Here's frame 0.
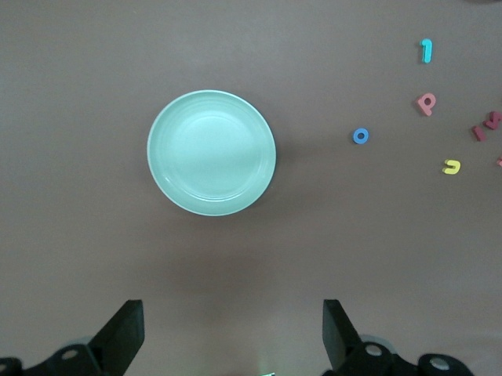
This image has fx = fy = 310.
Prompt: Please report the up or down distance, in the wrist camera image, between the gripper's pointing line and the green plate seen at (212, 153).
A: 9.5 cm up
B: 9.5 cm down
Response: A

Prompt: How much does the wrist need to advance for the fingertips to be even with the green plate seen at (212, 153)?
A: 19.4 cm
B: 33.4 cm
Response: B

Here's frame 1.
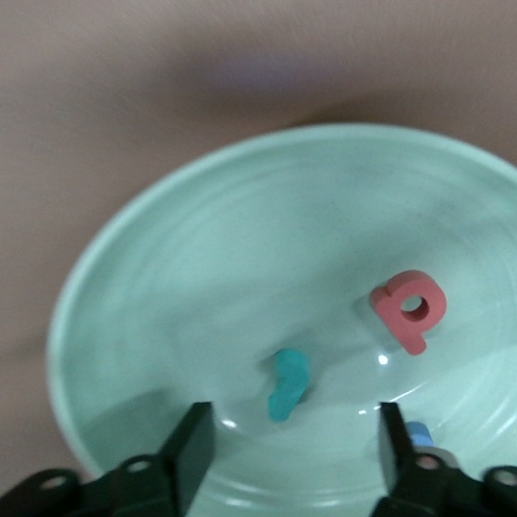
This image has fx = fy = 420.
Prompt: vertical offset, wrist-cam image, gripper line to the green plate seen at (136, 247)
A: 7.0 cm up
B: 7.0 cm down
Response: A

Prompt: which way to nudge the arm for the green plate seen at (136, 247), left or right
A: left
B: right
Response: A

